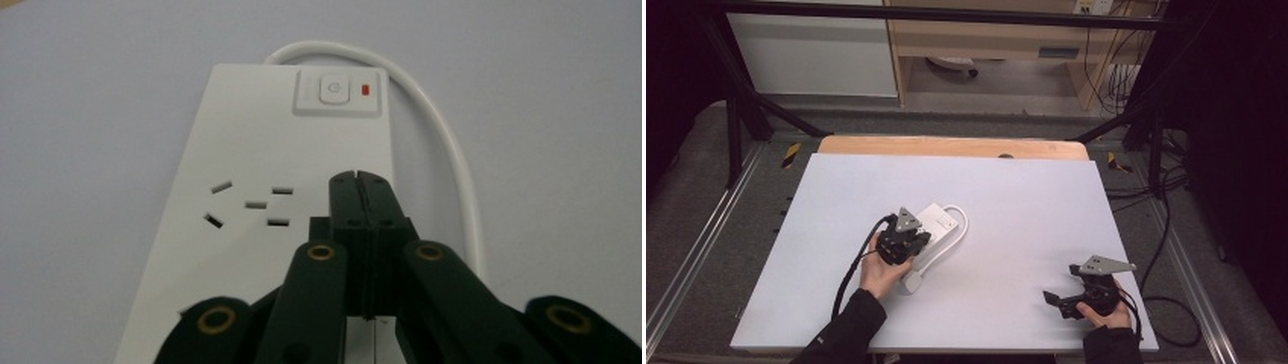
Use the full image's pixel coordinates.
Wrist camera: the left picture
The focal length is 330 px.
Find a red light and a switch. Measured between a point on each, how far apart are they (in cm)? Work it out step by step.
Red light: at (367, 92), depth: about 14.8 cm
Switch: at (333, 92), depth: about 14.7 cm
Offset in the image plane: about 1.5 cm
Depth offset = 14.8 - 14.7 = 0.1 cm
Total distance = sqrt(offset in the image plane^2 + depth offset^2) = sqrt(1.5^2 + 0.1^2) = 1.5 cm
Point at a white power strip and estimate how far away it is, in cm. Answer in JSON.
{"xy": [250, 152], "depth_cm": 13.3}
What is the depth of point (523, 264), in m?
0.134
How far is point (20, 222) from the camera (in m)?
0.147
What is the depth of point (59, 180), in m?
0.158
